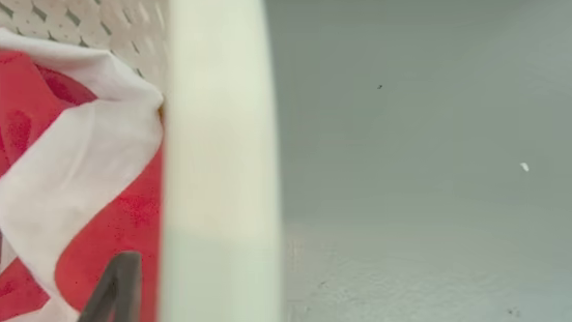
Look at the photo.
### Tell me how far into the scene point <380, 126> sits, measured from the camera.
(A) 359 millimetres
(B) 213 millimetres
(B) 213 millimetres

### Compute the depth of point <571, 244> in camera coordinates.
(A) 139 millimetres
(B) 202 millimetres
(B) 202 millimetres

### Estimate how far from the lens point <38, 1> is.
(A) 176 millimetres
(B) 97 millimetres
(A) 176 millimetres

### Depth of point <350, 56> from the viewer?
(A) 221 millimetres
(B) 340 millimetres
(C) 143 millimetres
(D) 93 millimetres
(A) 221 millimetres

### Could you estimate how far point <487, 129> is from the camera?
(A) 213 millimetres
(B) 379 millimetres
(C) 67 millimetres
(D) 120 millimetres
(A) 213 millimetres

### Quick one: depth of point <80, 245>?
(A) 137 millimetres
(B) 51 millimetres
(C) 226 millimetres
(D) 83 millimetres
(A) 137 millimetres

